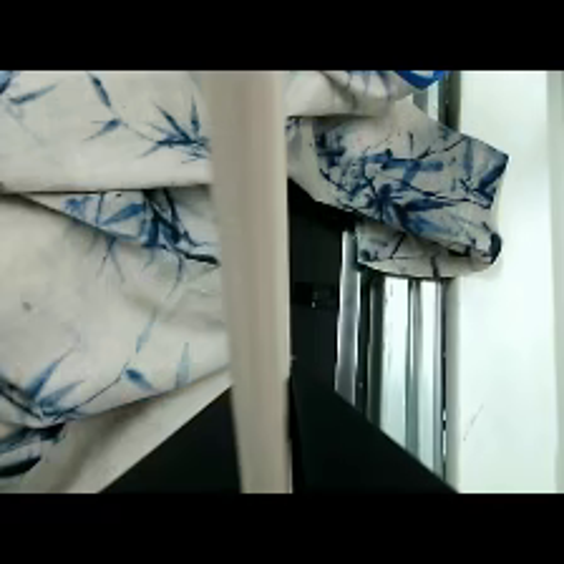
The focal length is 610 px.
In the actual world, the spot at (66, 424) is how far from the spot at (69, 406) in meters? Use a full sentence.
=> The estimated distance from the spot at (69, 406) to the spot at (66, 424) is 0.017m.
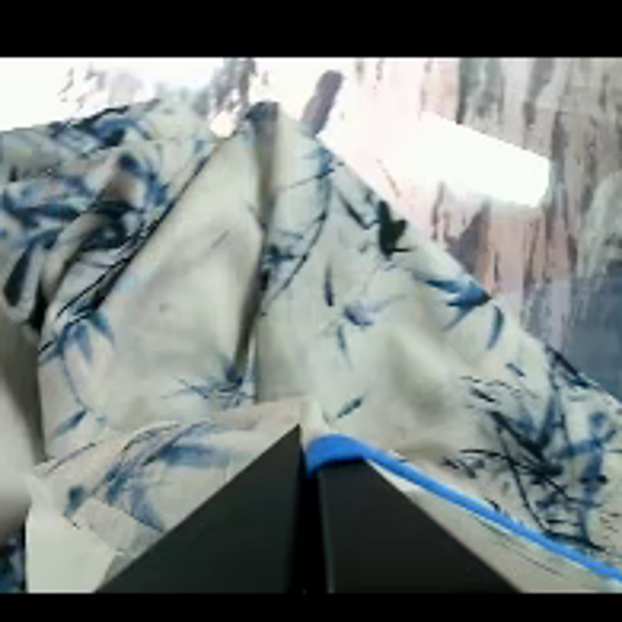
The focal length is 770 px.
In the actual world, the spot at (610, 125) is how far from the spot at (422, 119) in meters? Use a full sentence.
=> The estimated distance from the spot at (422, 119) to the spot at (610, 125) is 0.239m.
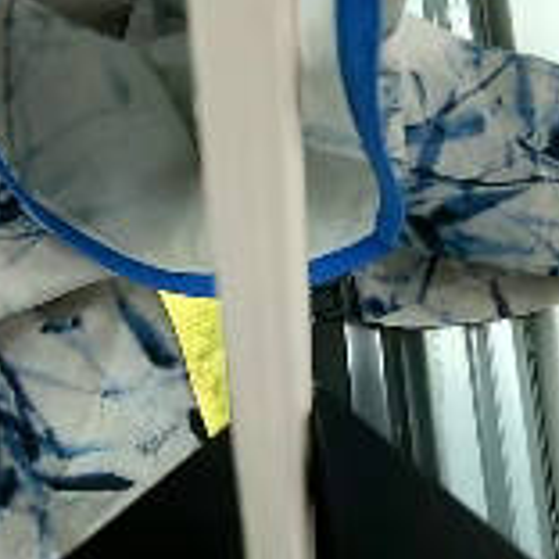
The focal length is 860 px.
In the actual world, the spot at (98, 460) is how far from the spot at (127, 485) in meters? Use a full sentence.
=> The estimated distance from the spot at (127, 485) to the spot at (98, 460) is 0.010m.
